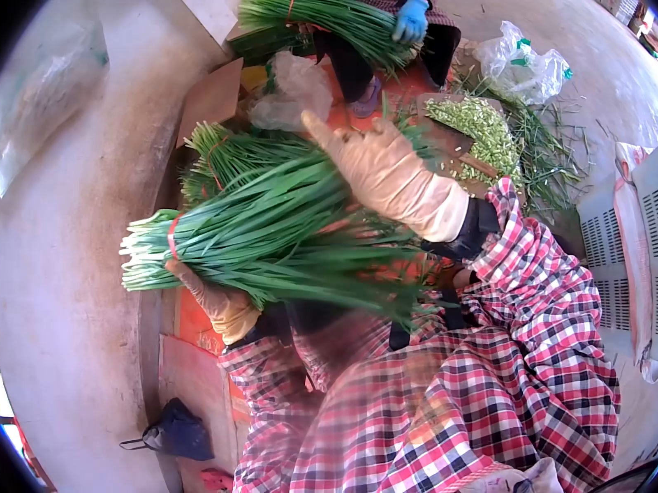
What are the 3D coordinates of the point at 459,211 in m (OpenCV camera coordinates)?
(0.123, -0.034, 0.216)

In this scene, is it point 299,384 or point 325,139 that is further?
point 299,384

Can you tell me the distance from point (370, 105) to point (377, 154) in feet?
2.66

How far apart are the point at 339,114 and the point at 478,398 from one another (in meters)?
1.02

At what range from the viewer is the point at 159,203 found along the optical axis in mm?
1007

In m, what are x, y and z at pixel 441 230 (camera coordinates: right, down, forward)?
(0.108, -0.016, 0.227)

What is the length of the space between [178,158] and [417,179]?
4.035 ft

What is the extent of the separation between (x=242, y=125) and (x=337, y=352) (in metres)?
0.97

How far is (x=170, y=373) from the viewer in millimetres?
933

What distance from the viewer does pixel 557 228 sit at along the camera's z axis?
0.65 metres

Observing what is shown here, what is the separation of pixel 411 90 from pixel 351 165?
926 millimetres

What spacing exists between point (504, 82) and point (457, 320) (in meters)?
1.08

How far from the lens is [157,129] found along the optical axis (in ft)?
2.95

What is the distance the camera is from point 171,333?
97.1cm

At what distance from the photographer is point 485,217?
0.700 ft

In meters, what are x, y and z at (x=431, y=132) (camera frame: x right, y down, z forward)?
(0.316, -0.359, 0.686)

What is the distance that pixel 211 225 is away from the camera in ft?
0.84

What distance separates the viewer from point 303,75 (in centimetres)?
85.2

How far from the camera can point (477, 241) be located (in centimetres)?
22.0
